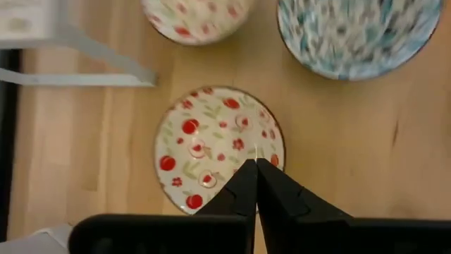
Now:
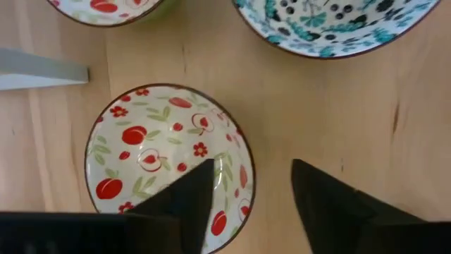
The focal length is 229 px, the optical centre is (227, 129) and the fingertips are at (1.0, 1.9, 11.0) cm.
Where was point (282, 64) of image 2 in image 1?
[308, 86]
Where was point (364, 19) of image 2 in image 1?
[371, 58]
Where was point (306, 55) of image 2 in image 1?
[328, 78]
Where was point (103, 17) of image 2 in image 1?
[183, 39]
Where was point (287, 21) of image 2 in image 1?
[314, 54]
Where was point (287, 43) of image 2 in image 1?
[315, 68]
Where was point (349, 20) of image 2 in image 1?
[360, 58]
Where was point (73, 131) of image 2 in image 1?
[133, 125]
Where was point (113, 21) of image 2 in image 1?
[187, 42]
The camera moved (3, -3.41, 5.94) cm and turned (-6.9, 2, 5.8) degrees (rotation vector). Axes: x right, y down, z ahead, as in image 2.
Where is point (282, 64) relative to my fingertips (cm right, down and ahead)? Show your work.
Match in image 1: (308, 86)
Lens distortion: small, but the point shifts too little to triangulate reliably
Estimated depth ≈ 20.4 cm
Right of the camera = (x − centre x) × depth ÷ focal length = (282 − 227) × 20.4 ÷ 229 = 4.9 cm
Down from the camera = (y − centre y) × depth ÷ focal length = (64 − 129) × 20.4 ÷ 229 = -5.8 cm
From the fingertips = (right, down, depth) − fingertips = (4.9, -5.8, 20.4) − (1.0, 1.9, 11.0) = (3.9, -7.7, 9.4) cm
Between the fingers? no
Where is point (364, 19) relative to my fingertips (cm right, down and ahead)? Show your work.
Match in image 1: (371, 58)
Lens distortion: small
Without the rotation = (371, 58) rotated by (6.9, -2, -5.8) degrees = (357, 14)
Parallax in x = 357 − 364 = -7 px, too small to triangulate
Estimated depth ≈ 17.1 cm
Right of the camera ≈ 10.4 cm
Down from the camera ≈ -8.3 cm
From the fingertips = (right, down, depth) − fingertips = (10.4, -8.3, 17.1) − (1.0, 1.9, 11.0) = (9.4, -10.2, 6.1) cm
Between the fingers? no
